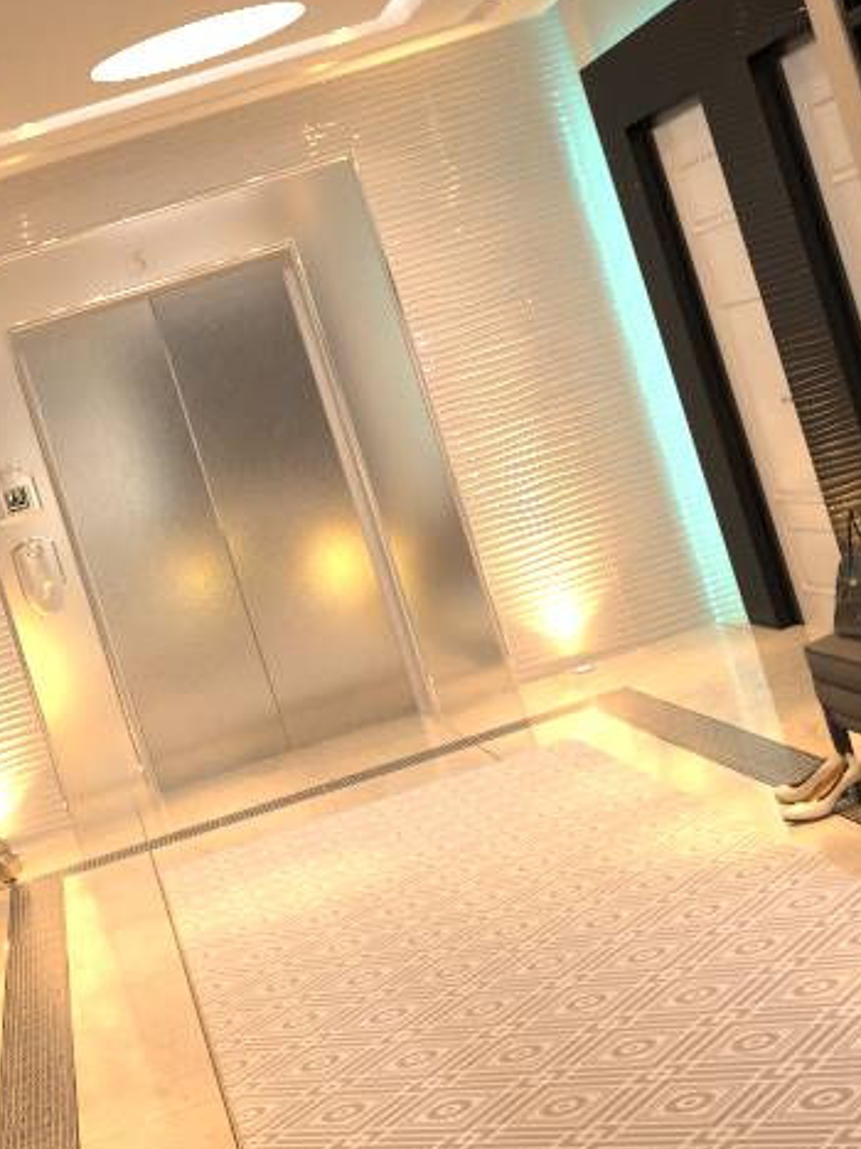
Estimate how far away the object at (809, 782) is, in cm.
578.6
